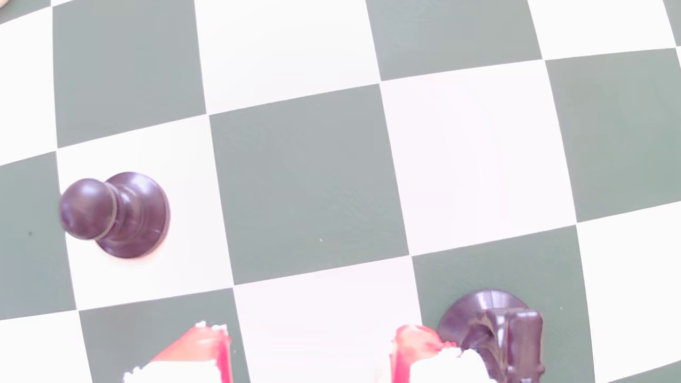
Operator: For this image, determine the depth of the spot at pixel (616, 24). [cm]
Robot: 13.9
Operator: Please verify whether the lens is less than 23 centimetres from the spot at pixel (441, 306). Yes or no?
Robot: Yes
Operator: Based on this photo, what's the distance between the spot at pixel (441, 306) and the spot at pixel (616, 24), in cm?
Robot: 7.8
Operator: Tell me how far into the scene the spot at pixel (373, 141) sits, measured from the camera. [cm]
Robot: 13.8
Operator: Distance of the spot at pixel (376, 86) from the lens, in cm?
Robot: 13.9
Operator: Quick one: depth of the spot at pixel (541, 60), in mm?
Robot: 139
